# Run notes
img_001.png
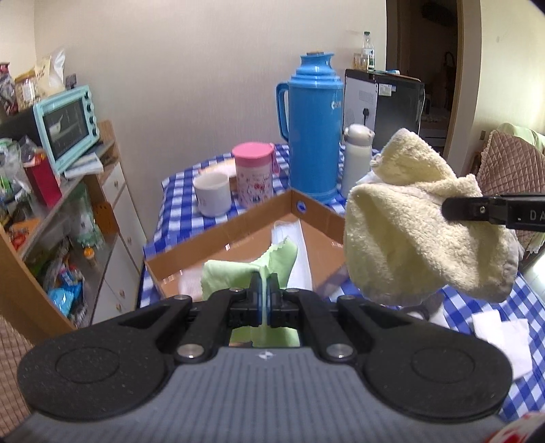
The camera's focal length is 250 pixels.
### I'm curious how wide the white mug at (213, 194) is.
Roughly 7.7 cm.

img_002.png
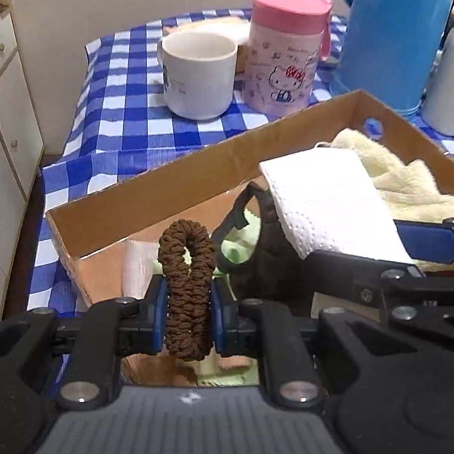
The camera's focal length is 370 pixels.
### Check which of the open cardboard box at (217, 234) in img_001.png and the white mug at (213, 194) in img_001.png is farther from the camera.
The white mug, by depth.

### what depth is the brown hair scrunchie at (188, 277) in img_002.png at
Maybe 14.6 cm.

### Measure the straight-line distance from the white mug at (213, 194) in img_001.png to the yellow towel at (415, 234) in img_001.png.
Somewhere around 44.5 cm.

